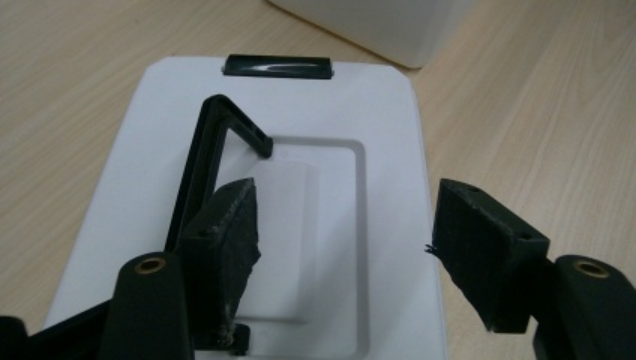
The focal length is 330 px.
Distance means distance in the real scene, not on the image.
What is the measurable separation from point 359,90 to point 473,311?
14.0cm

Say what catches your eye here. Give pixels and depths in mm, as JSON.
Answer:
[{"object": "white lid", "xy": [390, 122], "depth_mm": 190}]

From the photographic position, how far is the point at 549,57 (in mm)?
256

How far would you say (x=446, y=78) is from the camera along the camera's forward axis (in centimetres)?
24.3

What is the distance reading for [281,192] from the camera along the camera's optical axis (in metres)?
0.17

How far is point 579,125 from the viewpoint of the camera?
0.745 ft

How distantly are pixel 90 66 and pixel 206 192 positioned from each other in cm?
19.5

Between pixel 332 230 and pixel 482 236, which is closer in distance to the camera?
pixel 482 236

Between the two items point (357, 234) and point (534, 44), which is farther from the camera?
point (534, 44)

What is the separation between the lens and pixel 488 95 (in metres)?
0.24

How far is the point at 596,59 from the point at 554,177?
12.6 cm

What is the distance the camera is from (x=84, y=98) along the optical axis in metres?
0.23

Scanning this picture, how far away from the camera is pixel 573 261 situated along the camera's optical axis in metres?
0.07

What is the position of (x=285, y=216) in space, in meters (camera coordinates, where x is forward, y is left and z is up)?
(0.165, 0.016, -0.019)

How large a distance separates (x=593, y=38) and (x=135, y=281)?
36.0cm

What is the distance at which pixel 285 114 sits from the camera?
0.626 feet

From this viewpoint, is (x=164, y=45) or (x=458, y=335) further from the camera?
(x=164, y=45)

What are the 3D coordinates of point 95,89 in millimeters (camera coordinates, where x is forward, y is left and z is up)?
(234, 162, 66)
